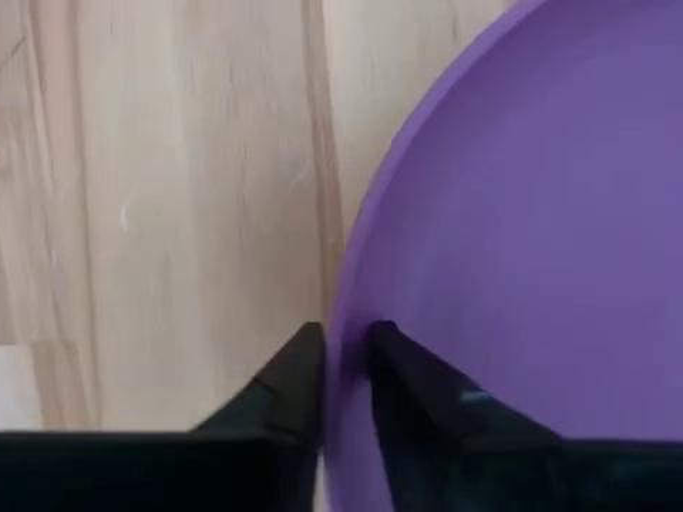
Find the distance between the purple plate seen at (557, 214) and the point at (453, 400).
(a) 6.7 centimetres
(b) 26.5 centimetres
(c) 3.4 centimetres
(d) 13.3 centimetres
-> a
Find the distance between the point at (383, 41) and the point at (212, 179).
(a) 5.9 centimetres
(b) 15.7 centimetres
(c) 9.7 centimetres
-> a
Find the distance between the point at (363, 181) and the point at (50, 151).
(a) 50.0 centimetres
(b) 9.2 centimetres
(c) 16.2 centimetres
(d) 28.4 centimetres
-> b
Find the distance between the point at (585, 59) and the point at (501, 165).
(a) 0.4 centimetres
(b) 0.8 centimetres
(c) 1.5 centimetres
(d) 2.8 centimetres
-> d
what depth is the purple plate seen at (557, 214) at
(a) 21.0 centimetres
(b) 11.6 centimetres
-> b
